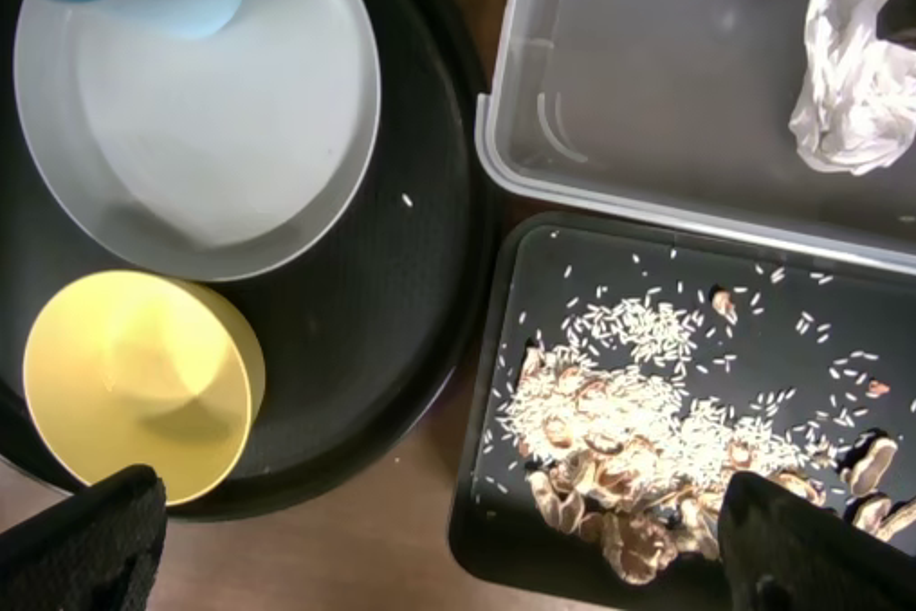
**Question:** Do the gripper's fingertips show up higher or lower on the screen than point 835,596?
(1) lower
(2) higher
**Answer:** (2) higher

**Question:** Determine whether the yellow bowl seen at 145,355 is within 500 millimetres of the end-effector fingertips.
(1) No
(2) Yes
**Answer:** (2) Yes

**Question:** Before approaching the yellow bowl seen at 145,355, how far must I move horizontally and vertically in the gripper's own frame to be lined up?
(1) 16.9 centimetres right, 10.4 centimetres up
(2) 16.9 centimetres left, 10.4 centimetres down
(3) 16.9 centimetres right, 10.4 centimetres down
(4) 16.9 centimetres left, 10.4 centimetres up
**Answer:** (2) 16.9 centimetres left, 10.4 centimetres down

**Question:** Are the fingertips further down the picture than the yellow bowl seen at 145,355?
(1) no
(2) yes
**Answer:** (2) yes

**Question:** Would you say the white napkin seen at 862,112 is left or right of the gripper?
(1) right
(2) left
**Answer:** (1) right

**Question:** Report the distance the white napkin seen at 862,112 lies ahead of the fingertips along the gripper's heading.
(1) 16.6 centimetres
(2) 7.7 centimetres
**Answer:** (1) 16.6 centimetres

